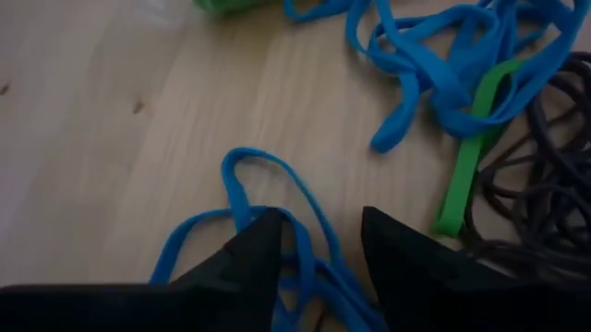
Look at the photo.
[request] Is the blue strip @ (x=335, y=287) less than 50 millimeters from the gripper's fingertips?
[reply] yes
